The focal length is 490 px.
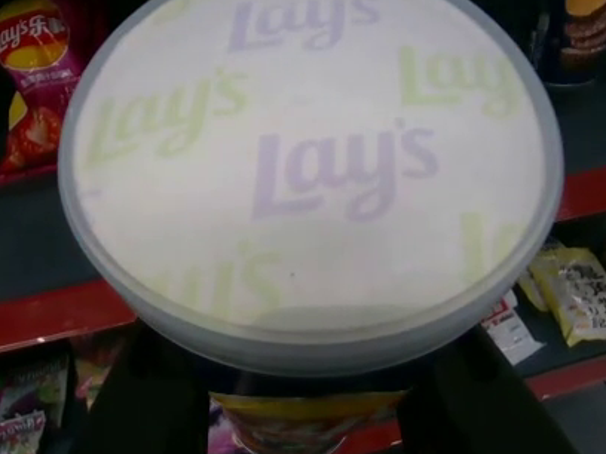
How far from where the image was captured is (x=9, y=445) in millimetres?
634

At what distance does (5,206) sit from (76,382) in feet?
1.346

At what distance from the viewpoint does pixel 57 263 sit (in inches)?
14.75

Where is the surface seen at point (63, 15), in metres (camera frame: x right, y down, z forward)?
(-0.230, -0.203, 0.454)

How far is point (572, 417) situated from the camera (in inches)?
44.89

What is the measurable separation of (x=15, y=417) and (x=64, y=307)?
46.5 cm

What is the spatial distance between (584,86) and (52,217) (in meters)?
0.577

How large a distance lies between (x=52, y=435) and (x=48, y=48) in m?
0.545

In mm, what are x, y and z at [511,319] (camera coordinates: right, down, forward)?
(336, 152, 807)

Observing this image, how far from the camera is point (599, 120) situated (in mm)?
518

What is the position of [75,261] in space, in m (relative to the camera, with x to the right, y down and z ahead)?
(-0.184, 0.028, 0.375)

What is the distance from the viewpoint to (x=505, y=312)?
809mm

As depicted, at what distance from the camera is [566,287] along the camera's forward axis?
87.2 cm

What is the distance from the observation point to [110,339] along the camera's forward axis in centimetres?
76.3

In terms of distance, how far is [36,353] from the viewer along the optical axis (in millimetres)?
768

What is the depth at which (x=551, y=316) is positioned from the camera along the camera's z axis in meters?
0.850
